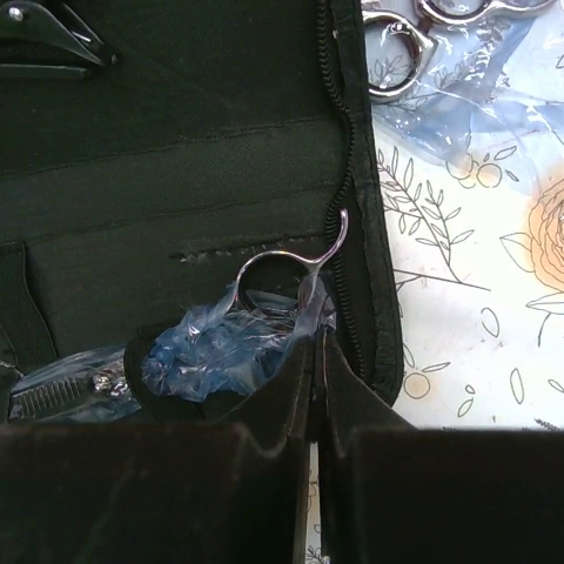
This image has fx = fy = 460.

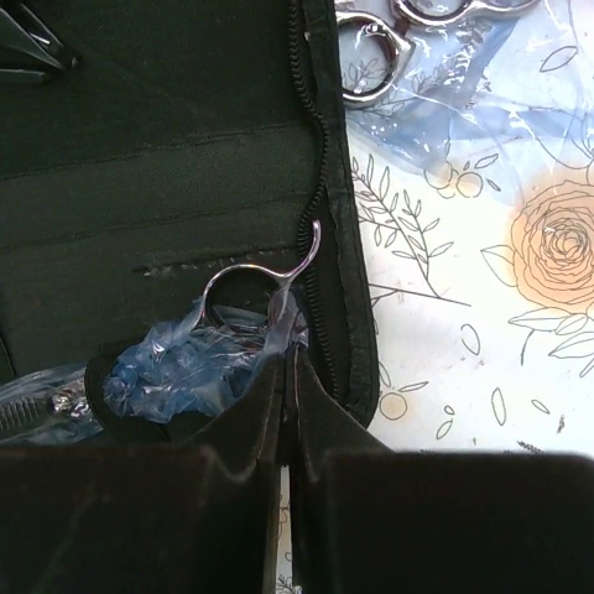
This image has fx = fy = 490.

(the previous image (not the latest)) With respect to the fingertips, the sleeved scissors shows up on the right side of the frame.
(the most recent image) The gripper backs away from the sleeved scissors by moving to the left.
